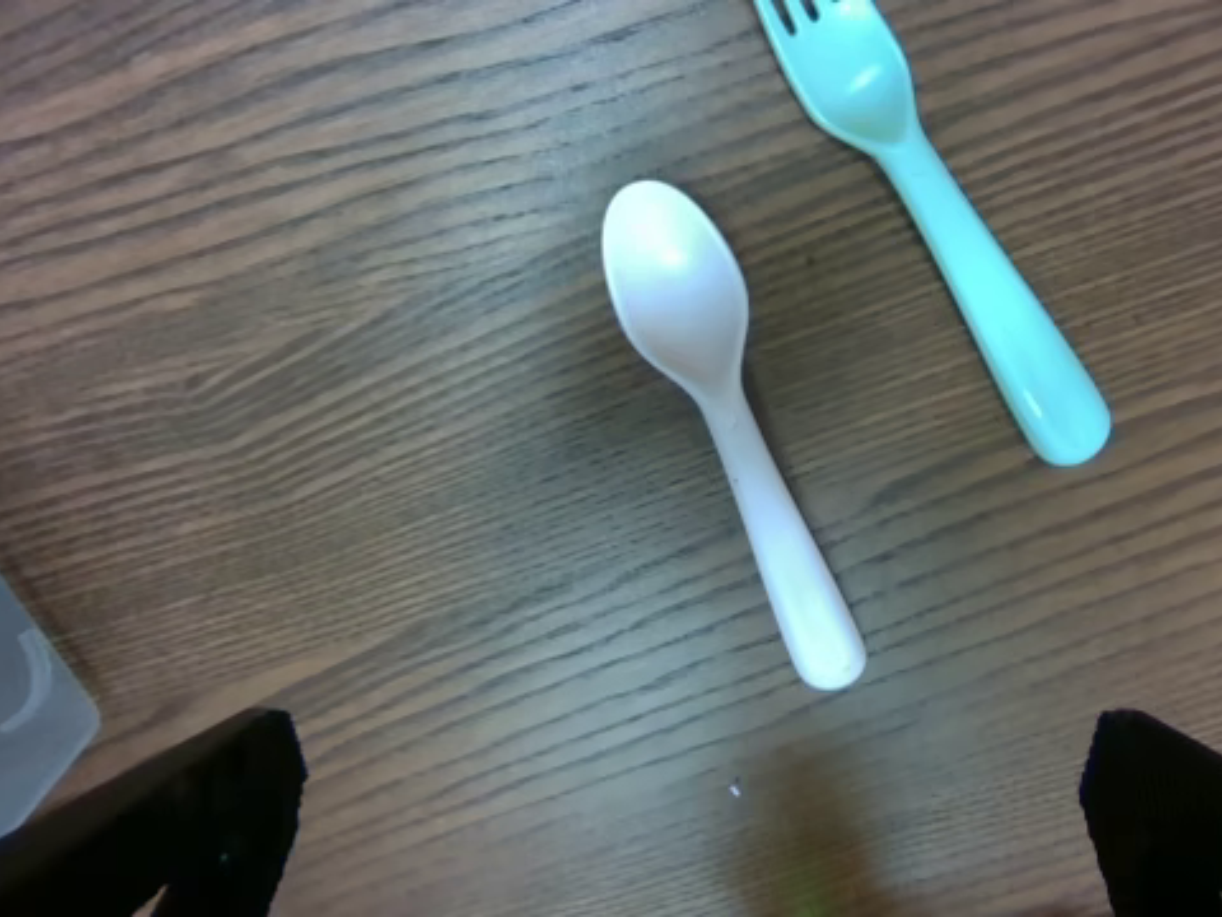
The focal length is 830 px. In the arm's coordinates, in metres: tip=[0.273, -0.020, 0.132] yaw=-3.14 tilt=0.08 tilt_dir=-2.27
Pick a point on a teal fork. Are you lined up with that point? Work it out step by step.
Teal fork: pixel (836, 49)
Where the gripper would land: (655, 397)
Offset right in the image ≈ 0.042 m
Offset up in the image ≈ 0.086 m
Image right, in the arm's axes = (cos(yaw), sin(yaw)) = (cos(-3.14), sin(-3.14)) = (-1.000, -0.002)
Image up, in the arm's axes = (-sin(yaw), cos(yaw)) = (0.002, -1.000)
Move = offset right · image right + offset up · image up = 0.042 · (-1.000, -0.002) + 0.086 · (0.002, -1.000) = (-0.042, -0.086) m
Goal = tip + move = (0.273, -0.020) + (-0.042, -0.086) = (0.231, -0.106) m
Length of the move = √((-0.042)² + (-0.086)²) = 0.096 m
Lined up (within 0.02 m)? 0.096 ≥ 0.02, so no
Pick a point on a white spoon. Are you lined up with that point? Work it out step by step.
White spoon: pixel (678, 294)
Where the gripper would land: (655, 397)
Offset right in the image ≈ 0.006 m
Offset up in the image ≈ 0.031 m
Image right, in the arm's axes = (cos(yaw), sin(yaw)) = (cos(-3.14), sin(-3.14)) = (-1.000, -0.002)
Image up, in the arm's axes = (-sin(yaw), cos(yaw)) = (0.002, -1.000)
Move = offset right · image right + offset up · image up = 0.006 · (-1.000, -0.002) + 0.031 · (0.002, -1.000) = (-0.006, -0.031) m
Goal = tip + move = (0.273, -0.020) + (-0.006, -0.031) = (0.267, -0.051) m
Length of the move = √((-0.006)² + (-0.031)²) = 0.032 m
Lined up (within 0.02 m)? 0.032 ≥ 0.02, so no
